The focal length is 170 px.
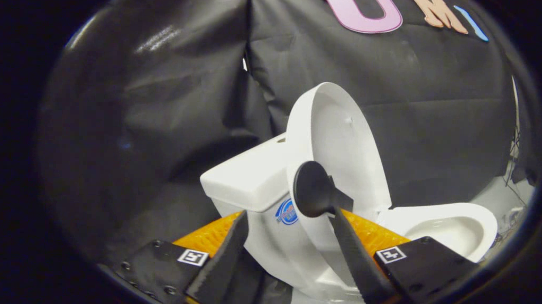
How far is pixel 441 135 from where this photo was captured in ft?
1.356

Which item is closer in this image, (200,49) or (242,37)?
(200,49)

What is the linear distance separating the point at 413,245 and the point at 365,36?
0.682 metres

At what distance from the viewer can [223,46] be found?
41.5 cm

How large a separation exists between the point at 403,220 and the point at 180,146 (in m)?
0.555

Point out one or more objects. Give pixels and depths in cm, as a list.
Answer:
- single cistern [248,173]: 17.8 cm

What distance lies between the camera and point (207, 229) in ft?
0.373

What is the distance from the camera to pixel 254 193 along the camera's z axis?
0.153 metres

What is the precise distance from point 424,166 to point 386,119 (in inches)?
11.30

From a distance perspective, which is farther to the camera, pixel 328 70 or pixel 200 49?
pixel 328 70

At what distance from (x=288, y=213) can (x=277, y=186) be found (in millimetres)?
43

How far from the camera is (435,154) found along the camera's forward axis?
0.449 meters

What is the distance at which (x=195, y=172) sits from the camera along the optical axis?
307 millimetres

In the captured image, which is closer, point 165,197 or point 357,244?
point 357,244

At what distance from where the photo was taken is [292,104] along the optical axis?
588 mm

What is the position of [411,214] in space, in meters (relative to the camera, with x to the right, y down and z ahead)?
(0.370, 0.203, 0.327)

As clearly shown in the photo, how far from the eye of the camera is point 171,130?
27.7cm

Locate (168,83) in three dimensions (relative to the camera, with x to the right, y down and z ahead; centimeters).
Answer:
(-21.5, -15.5, 28.4)
